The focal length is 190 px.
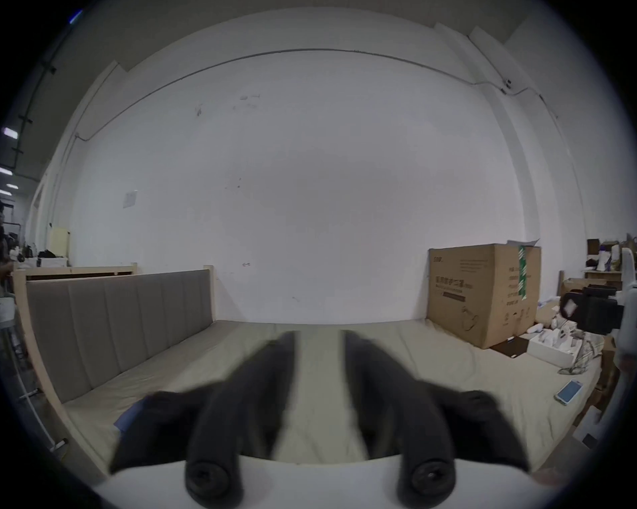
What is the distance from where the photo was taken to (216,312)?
3.895ft

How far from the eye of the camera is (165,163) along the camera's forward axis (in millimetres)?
1223

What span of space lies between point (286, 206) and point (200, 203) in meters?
0.68

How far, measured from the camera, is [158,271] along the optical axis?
1.19 meters

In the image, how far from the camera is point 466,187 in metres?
1.23

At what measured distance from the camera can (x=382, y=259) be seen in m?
1.22

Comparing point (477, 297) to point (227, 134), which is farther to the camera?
point (227, 134)

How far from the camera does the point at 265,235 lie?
47.67 inches

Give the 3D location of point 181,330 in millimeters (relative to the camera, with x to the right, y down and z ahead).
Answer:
(-712, 396, 775)

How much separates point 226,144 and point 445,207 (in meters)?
1.77

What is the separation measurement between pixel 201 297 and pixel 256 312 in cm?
37.4

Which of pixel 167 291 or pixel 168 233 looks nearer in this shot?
pixel 167 291

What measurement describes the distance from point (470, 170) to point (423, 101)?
79.9cm

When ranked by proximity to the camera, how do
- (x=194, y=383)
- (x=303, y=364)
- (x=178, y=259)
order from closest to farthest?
(x=194, y=383), (x=303, y=364), (x=178, y=259)

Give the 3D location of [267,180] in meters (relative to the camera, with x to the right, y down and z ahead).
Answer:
(-0.354, -0.511, 1.222)

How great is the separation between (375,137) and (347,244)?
34.17 inches

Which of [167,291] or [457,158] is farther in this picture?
[457,158]

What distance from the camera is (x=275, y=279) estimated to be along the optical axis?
1202 millimetres

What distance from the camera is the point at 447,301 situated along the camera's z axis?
96.9cm

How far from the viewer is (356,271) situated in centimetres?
121.0

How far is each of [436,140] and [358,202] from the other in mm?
980

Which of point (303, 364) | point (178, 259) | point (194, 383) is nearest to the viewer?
point (194, 383)

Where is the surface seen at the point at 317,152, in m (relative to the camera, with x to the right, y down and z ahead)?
(-0.004, -0.726, 1.232)
